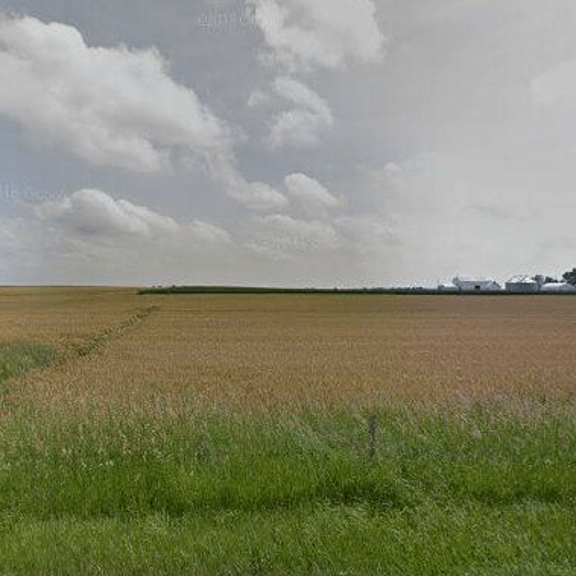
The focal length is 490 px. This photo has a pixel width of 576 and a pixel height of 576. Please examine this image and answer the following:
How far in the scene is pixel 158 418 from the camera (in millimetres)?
10016

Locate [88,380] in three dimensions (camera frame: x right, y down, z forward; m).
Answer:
(-6.60, 3.13, 15.37)

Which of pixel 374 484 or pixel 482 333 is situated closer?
pixel 374 484

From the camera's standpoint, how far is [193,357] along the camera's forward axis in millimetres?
22550

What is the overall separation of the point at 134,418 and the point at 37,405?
3.10 meters

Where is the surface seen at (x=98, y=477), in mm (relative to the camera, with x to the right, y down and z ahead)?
(-2822, 2838, 6893)

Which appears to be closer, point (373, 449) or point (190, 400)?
point (373, 449)

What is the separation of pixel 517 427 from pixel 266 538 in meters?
6.84

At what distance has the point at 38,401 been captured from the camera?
1158 cm

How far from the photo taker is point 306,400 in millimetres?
12725

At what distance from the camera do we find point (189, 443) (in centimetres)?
860

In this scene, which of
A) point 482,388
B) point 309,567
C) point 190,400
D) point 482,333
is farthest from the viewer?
point 482,333

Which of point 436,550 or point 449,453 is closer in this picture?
point 436,550

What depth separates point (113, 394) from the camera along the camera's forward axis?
42.9ft

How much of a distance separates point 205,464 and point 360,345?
2292 cm

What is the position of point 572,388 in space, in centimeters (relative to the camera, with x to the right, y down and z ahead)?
(858, 317, 1681)

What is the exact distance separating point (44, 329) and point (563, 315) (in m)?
60.3

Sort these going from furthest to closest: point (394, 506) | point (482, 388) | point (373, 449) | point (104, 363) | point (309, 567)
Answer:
point (104, 363), point (482, 388), point (373, 449), point (394, 506), point (309, 567)

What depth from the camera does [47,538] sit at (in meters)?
5.05

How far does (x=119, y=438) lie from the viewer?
8.70 m

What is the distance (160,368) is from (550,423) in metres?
13.0

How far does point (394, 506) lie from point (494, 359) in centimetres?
1937

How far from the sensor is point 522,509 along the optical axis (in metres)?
6.75
